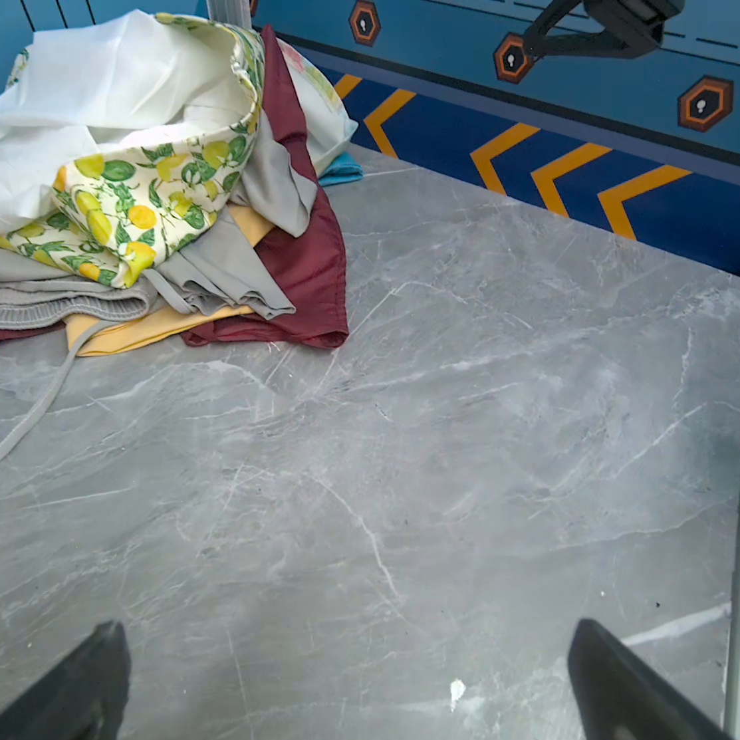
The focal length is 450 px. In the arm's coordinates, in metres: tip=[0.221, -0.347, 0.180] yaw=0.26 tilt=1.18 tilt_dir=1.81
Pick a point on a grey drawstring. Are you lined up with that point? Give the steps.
Grey drawstring: pixel (5, 443)
Spot straight below the gripper: (335, 738)
Gap right in the image ≈ -0.226 m
Gap up in the image ≈ 0.154 m
Image right, in the arm's axes = (cos(yaw), sin(yaw)) = (cos(0.26), sin(0.26)) = (0.966, 0.257)
Image up, in the arm's axes = (-sin(yaw), cos(yaw)) = (-0.257, 0.966)
Move = gap right · image right + gap up · image up = -0.226 · (0.966, 0.257) + 0.154 · (-0.257, 0.966) = (-0.258, 0.091) m
Target = tip + move = (0.221, -0.347) + (-0.258, 0.091) = (-0.037, -0.256) m
Distance to move = √((-0.258)² + 0.091²) = 0.274 m
Lined up (within 0.02 m)? 0.274 ≥ 0.02, so no
